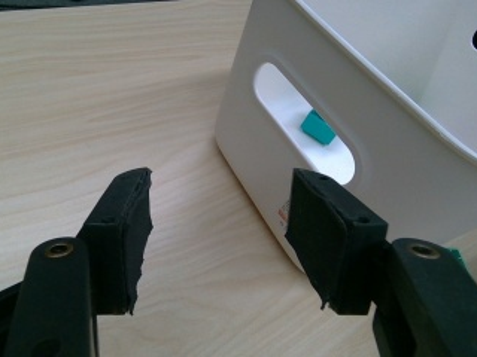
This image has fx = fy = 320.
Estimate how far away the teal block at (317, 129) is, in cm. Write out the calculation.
True size: about 3.3 cm
Edges: (305, 117), (330, 142)
Size in the image = sqrt((330 - 305)^2 + (142 - 117)^2) = 35 px
Depth = focal length * true size / size in the image = 320 * 3.3 / 35 = 30.2 cm
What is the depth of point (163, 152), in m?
0.277
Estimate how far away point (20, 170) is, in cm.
24.3
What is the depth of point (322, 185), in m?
0.091
